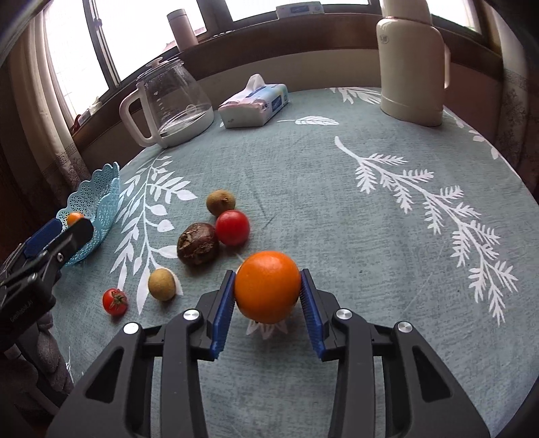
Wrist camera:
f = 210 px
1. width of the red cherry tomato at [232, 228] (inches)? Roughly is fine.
approximately 1 inch
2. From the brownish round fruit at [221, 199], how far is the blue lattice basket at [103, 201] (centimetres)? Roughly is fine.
approximately 17 centimetres
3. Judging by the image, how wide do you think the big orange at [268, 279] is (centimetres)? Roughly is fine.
approximately 3 centimetres
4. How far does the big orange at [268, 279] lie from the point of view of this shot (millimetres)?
approximately 100 millimetres
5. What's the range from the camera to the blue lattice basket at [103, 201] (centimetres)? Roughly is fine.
approximately 20 centimetres
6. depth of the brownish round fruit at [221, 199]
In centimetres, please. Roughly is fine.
approximately 19 centimetres
